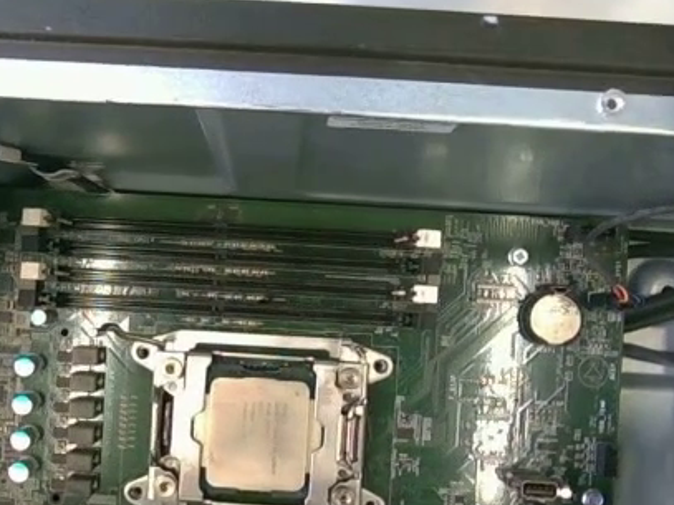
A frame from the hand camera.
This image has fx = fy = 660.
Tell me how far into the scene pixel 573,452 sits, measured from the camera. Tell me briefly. The camera sees pixel 573,452 at a depth of 0.268 m.
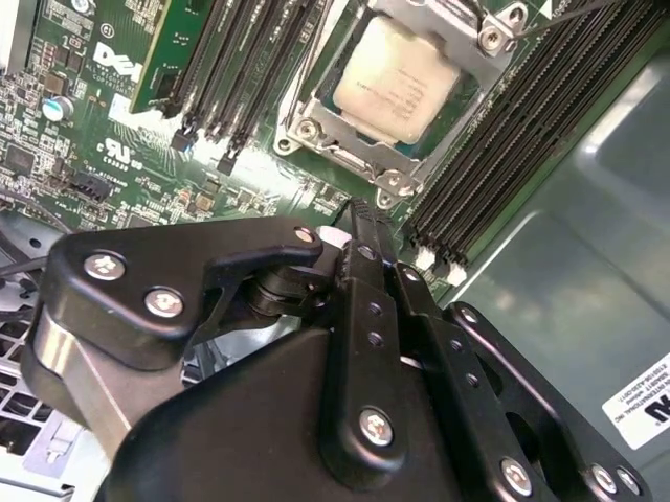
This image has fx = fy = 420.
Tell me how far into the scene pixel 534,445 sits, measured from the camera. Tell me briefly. The camera sees pixel 534,445 at a depth of 0.094 m.
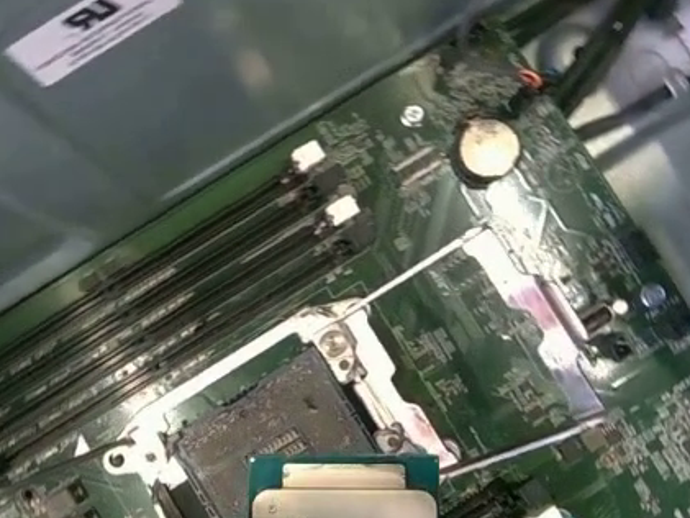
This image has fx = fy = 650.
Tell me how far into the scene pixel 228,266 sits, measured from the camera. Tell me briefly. The camera sees pixel 228,266 at a depth of 0.218 m.
